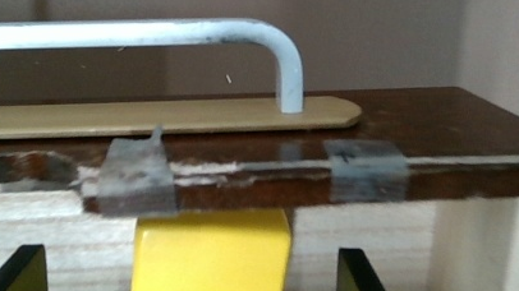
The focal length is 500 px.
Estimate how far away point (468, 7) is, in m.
0.31
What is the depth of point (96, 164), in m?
0.14
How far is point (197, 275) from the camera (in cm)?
16.9
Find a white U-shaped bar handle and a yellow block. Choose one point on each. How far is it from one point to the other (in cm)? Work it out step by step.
White U-shaped bar handle: at (142, 33), depth ≈ 15.6 cm
Yellow block: at (207, 269), depth ≈ 16.8 cm
Offset across the image ≈ 8.2 cm
Depth offset = 16.8 − 15.6 = 1.2 cm
Straight-line distance = √(offset across the image² + depth offset²) = √(8.2² + 1.2²) = 8.3 cm
